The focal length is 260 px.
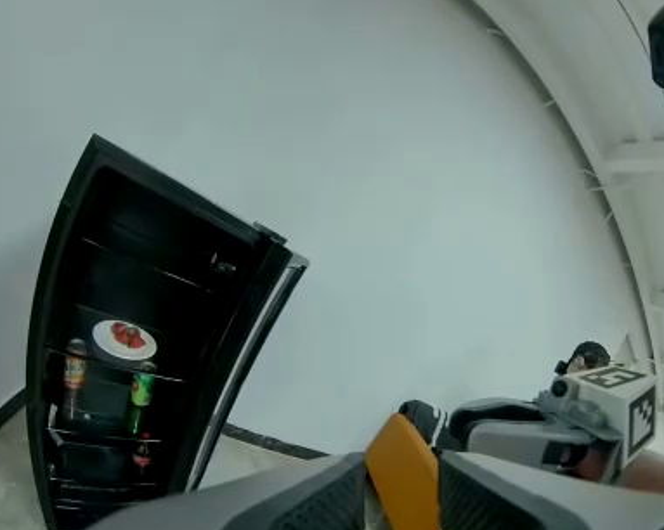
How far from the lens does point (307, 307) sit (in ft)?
3.933

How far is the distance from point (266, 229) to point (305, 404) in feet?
3.431

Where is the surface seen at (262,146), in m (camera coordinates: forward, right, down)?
(1.108, -0.294, -0.489)

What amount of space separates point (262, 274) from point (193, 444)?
445 mm

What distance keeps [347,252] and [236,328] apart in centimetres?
72.9

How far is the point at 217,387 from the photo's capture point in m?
0.542

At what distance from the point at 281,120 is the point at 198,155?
357 mm

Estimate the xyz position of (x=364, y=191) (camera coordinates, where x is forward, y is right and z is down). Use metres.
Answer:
(1.177, 0.136, -0.328)

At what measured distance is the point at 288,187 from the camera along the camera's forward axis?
3.743 feet

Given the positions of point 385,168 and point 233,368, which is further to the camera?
point 385,168

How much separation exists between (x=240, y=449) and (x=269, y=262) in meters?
1.167

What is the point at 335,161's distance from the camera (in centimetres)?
115.3

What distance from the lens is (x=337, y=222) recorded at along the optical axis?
1.179 metres

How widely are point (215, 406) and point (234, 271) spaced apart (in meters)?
0.306

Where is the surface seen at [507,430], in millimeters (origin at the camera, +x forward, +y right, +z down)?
(120, 111, 105)

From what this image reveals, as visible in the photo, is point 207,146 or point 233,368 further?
point 207,146

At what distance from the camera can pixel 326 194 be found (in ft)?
3.811

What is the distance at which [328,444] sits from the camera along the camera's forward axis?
1289 mm

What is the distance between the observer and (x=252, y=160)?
1109 mm

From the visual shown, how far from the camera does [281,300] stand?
88.8 centimetres
